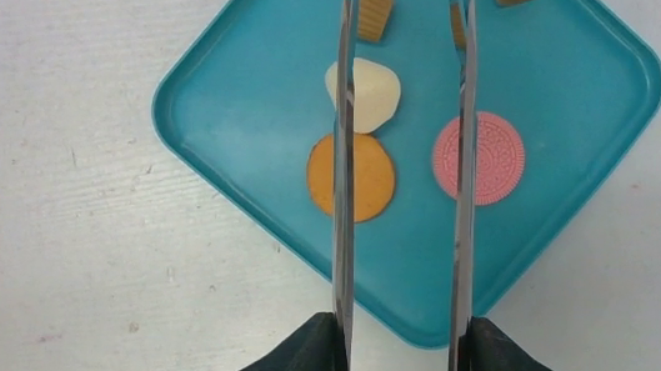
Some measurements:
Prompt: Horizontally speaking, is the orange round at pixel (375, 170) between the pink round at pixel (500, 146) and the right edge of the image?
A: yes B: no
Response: B

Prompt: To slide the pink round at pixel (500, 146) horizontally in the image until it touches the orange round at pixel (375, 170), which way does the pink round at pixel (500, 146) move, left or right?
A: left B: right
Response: A

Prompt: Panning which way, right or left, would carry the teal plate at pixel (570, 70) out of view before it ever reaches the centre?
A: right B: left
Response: B

